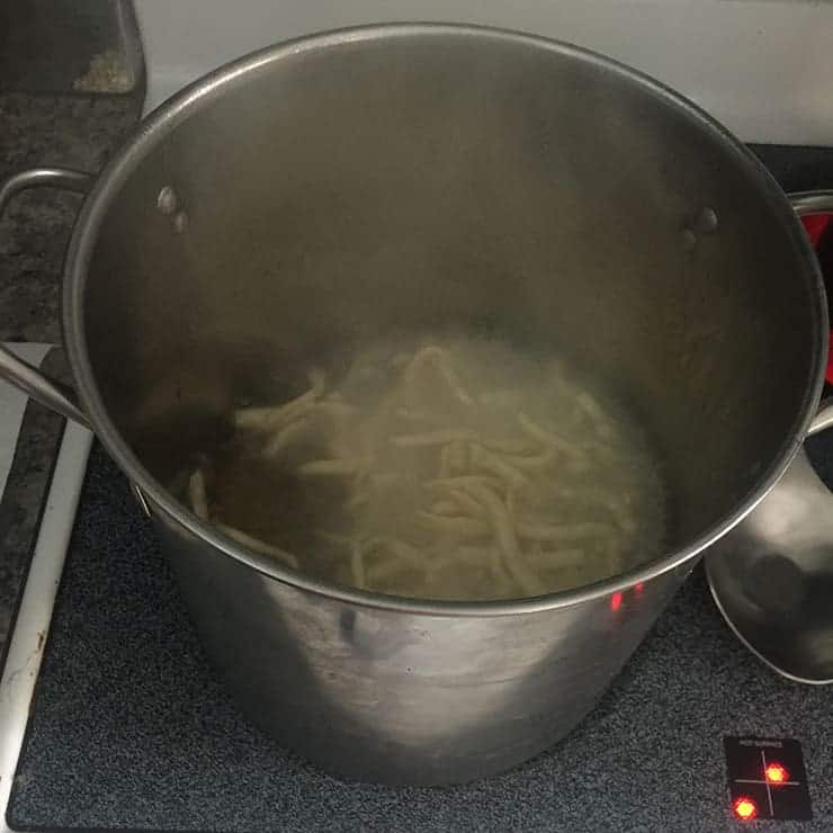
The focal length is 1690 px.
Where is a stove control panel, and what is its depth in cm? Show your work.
Pixel: (767, 779)
Edge pixels: (732, 737), (802, 820)
Apparent size = √((802 - 732)² + (820 - 737)²) = 109 px
True size ≈ 4.8 cm
Depth = focal length × true size / apparent size = 1690 × 4.8 / 109 = 74.4 cm
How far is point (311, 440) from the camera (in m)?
0.886
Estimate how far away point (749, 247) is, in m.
0.749
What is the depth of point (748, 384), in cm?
76.6
